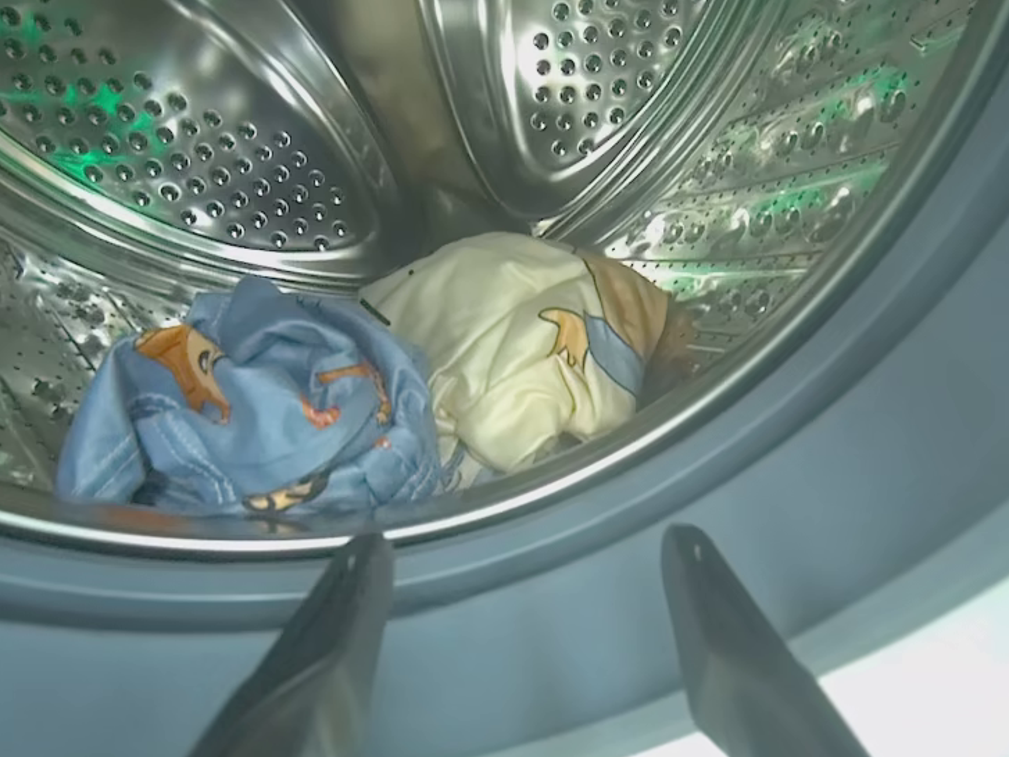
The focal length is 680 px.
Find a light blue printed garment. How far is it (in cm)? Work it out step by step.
Location: (253, 411)
Endpoints: (85, 395), (429, 395)
Apparent size = 429 − 85 = 344 px
Actual size ≈ 11.9 cm
Depth = focal length × actual size / apparent size = 680 × 11.9 / 344 = 23.5 cm
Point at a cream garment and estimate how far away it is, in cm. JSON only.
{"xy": [530, 318], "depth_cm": 31.6}
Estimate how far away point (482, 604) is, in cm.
19.3
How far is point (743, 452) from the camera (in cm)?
17.5
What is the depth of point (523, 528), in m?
0.213
